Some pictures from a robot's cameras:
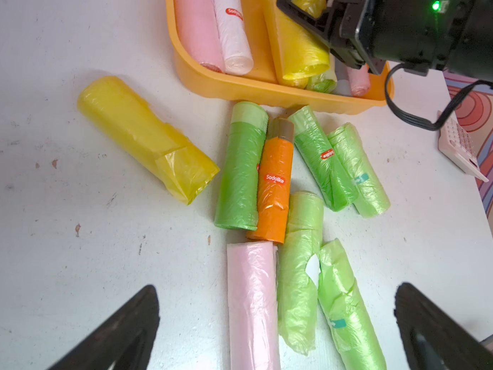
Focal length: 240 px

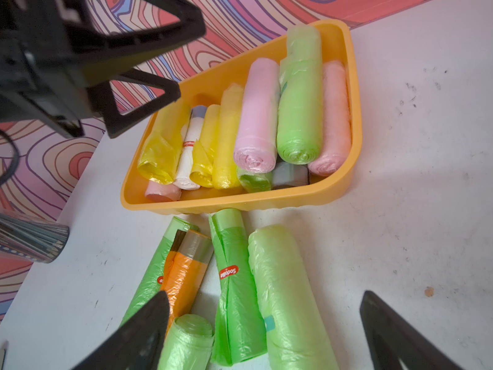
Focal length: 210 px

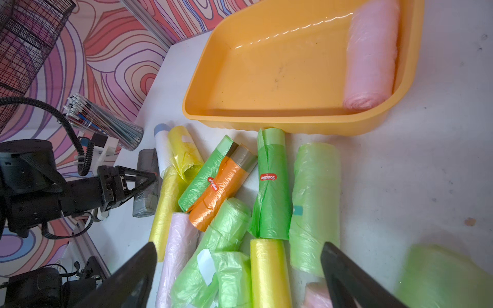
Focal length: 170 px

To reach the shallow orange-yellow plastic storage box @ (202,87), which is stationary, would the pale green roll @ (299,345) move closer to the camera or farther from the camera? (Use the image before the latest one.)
farther
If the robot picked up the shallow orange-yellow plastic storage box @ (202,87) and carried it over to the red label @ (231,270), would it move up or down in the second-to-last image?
down
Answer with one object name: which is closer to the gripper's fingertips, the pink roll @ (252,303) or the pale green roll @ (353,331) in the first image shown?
pink roll
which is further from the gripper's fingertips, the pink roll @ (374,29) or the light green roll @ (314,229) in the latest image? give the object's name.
pink roll
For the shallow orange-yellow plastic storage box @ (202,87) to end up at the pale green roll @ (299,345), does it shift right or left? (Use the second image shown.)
right
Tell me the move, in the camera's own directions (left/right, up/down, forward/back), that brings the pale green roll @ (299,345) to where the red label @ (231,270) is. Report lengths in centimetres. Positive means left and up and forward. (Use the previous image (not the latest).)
[+6.4, +3.5, +5.7]
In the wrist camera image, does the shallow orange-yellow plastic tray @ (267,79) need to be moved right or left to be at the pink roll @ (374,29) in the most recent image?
right
